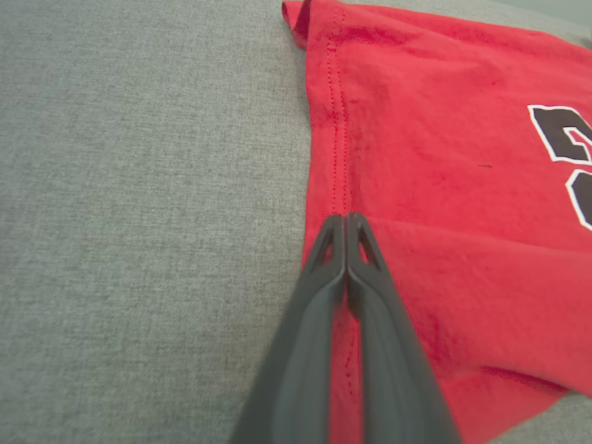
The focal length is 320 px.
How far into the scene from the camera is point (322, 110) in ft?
0.517

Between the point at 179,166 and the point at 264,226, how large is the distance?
0.152 ft

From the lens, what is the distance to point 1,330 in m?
0.112

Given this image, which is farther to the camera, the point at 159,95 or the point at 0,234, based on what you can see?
the point at 159,95

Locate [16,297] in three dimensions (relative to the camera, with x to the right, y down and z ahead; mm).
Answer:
(-95, 26, 117)

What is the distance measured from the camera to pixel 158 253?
127 millimetres

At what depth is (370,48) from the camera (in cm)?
16.6

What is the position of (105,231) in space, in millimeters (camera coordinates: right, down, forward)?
(-72, 3, 129)

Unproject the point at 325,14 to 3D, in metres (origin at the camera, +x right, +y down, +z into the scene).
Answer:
(0.015, -0.108, 0.159)

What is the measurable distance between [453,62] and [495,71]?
0.120 ft

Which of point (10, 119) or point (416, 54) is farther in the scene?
point (416, 54)

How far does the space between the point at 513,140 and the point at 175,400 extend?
0.662ft

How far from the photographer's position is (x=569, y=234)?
14.3 centimetres

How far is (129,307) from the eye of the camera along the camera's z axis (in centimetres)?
11.9

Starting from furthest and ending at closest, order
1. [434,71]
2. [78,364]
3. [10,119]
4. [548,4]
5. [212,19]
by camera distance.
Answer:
[548,4], [212,19], [434,71], [10,119], [78,364]

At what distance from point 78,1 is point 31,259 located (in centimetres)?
16.1

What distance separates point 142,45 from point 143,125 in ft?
0.190

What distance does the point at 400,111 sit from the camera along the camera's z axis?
15.3cm

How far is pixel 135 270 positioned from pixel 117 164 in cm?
4.9

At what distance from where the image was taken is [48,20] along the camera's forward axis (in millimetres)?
179

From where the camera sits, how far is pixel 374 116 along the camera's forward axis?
0.152m

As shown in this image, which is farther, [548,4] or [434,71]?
[548,4]

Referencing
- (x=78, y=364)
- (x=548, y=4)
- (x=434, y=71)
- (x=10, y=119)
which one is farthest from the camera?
(x=548, y=4)
